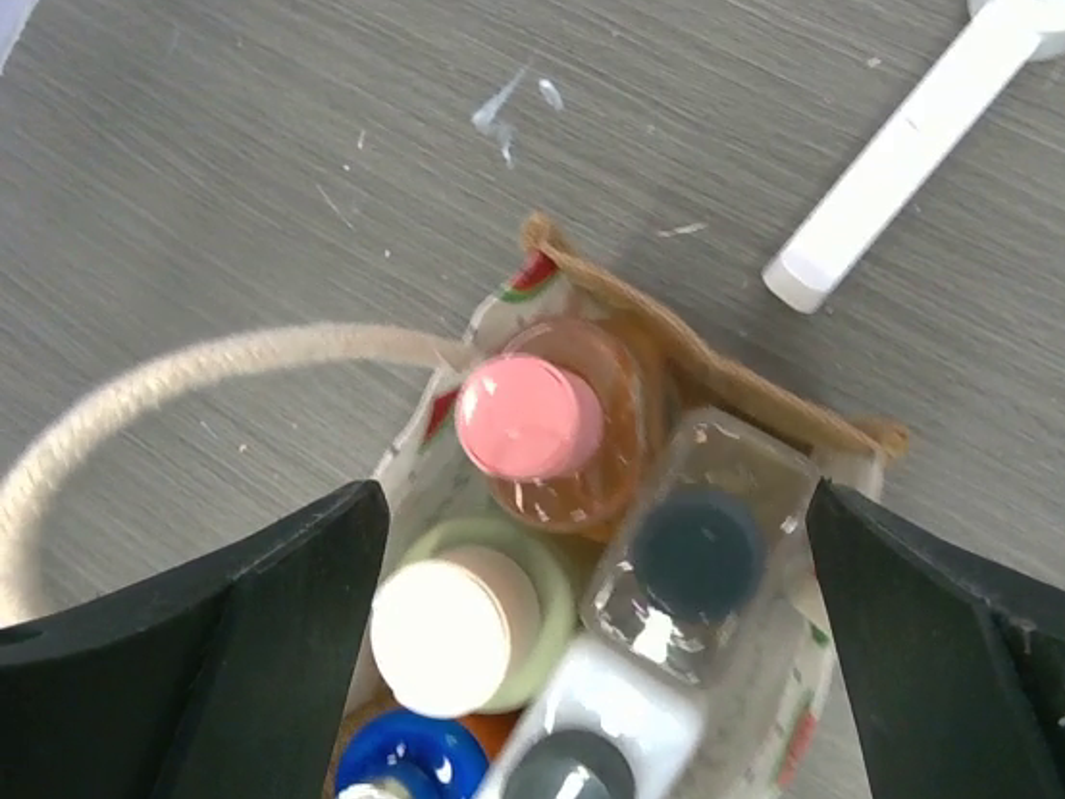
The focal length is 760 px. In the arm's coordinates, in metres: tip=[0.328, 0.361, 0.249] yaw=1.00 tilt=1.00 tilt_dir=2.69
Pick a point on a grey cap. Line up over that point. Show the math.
Grey cap: at (571, 792)
Where the gripper would land: (640, 496)
Gap right in the image ≈ -0.017 m
Gap up in the image ≈ -0.077 m
Image right, in the arm's axes = (cos(yaw), sin(yaw)) = (cos(1.00), sin(1.00)) = (0.540, 0.841)
Image up, in the arm's axes = (-sin(yaw), cos(yaw)) = (-0.841, 0.540)
Move = gap right · image right + gap up · image up = -0.017 · (0.540, 0.841) + (-0.077) · (-0.841, 0.540) = (0.056, -0.056) m
Target = tip + move = (0.328, 0.361) + (0.056, -0.056) = (0.384, 0.305) m
Length of the move = √(0.056² + (-0.056)²) = 0.079 m
Lined up already (within 0.02 m)? 0.079 ≥ 0.02, so no
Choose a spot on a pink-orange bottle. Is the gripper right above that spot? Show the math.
Pink-orange bottle: at (559, 418)
Where the gripper would land: (640, 496)
Gap right in the image ≈ -0.014 m
Gap up in the image ≈ 0.018 m
Image right, in the arm's axes = (cos(yaw), sin(yaw)) = (cos(1.00), sin(1.00)) = (0.540, 0.841)
Image up, in the arm's axes = (-sin(yaw), cos(yaw)) = (-0.841, 0.540)
Move = gap right · image right + gap up · image up = -0.014 · (0.540, 0.841) + 0.018 · (-0.841, 0.540) = (-0.023, -0.002) m
Target = tip + move = (0.328, 0.361) + (-0.023, -0.002) = (0.305, 0.359) m
Length of the move = √((-0.023)² + (-0.002)²) = 0.023 m
Lined up (within 0.02 m)? 0.023 ≥ 0.02, so no
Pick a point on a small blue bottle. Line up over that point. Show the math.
Small blue bottle: at (413, 769)
Where the gripper would land: (640, 496)
Gap right in the image ≈ -0.079 m
Gap up in the image ≈ -0.089 m
Image right, in the arm's axes = (cos(yaw), sin(yaw)) = (cos(1.00), sin(1.00)) = (0.540, 0.841)
Image up, in the arm's axes = (-sin(yaw), cos(yaw)) = (-0.841, 0.540)
Move = gap right · image right + gap up · image up = -0.079 · (0.540, 0.841) + (-0.089) · (-0.841, 0.540) = (0.032, -0.114) m
Target = tip + move = (0.328, 0.361) + (0.032, -0.114) = (0.360, 0.247) m
Length of the move = √(0.032² + (-0.114)²) = 0.118 m
Lined up already (within 0.02 m)? 0.118 ≥ 0.02, so no
